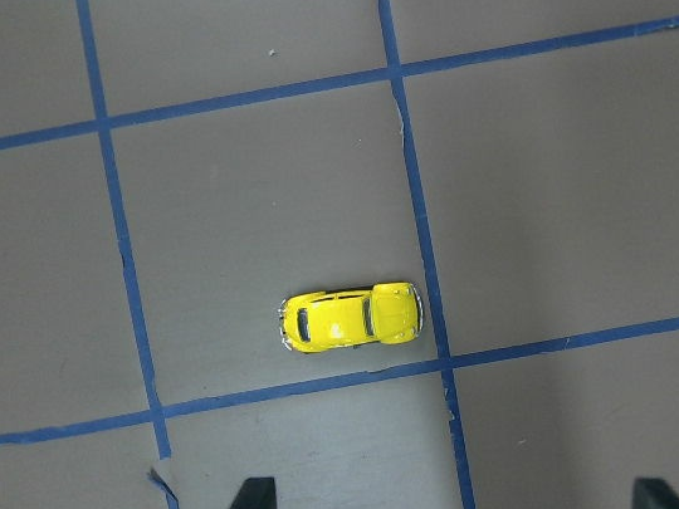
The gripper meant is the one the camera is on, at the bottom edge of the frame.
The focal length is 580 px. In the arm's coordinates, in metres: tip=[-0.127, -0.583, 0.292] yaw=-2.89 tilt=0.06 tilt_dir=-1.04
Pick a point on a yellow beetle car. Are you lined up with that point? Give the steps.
Yellow beetle car: at (321, 321)
Where the gripper would land: (426, 334)
Offset right in the picture ≈ -0.080 m
Offset up in the picture ≈ 0.014 m
Picture right, in the arm's axes = (cos(yaw), sin(yaw)) = (cos(-2.89), sin(-2.89)) = (-0.969, -0.249)
Picture up, in the arm's axes = (-sin(yaw), cos(yaw)) = (0.249, -0.969)
Move = offset right · picture right + offset up · picture up = -0.080 · (-0.969, -0.249) + 0.014 · (0.249, -0.969) = (0.081, 0.006) m
New position = tip + move = (-0.127, -0.583) + (0.081, 0.006) = (-0.046, -0.577) m
Distance to move = √(0.081² + 0.006²) = 0.081 m
Lined up (within 0.02 m)? 0.081 ≥ 0.02, so no
